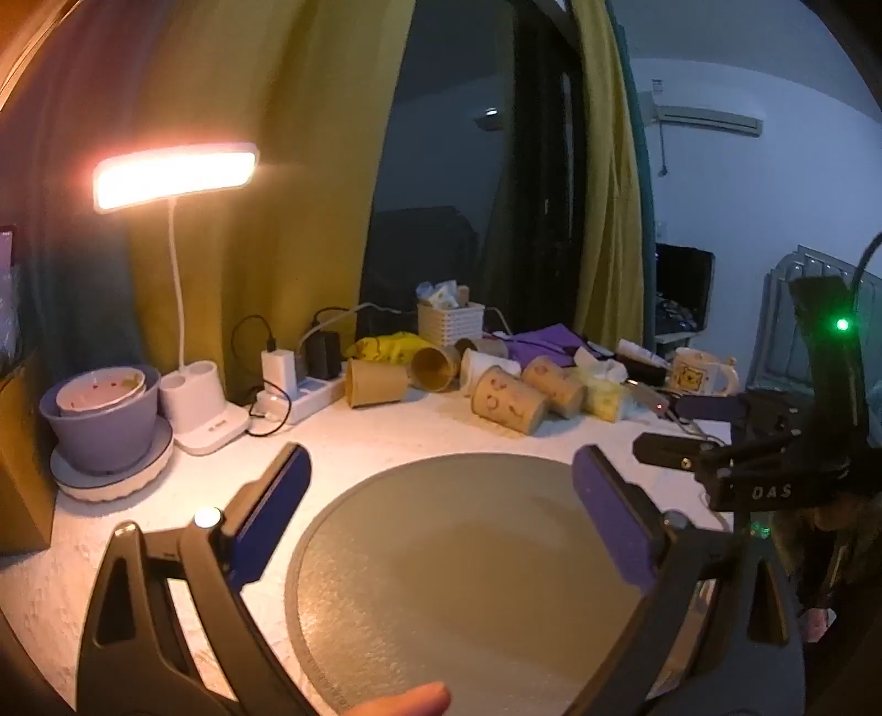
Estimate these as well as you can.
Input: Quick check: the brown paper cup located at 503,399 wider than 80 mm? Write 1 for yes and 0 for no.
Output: 0
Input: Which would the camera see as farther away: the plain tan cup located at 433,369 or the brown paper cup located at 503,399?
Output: The plain tan cup is the more distant one.
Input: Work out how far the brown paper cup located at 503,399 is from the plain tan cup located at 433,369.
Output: 166 mm or so.
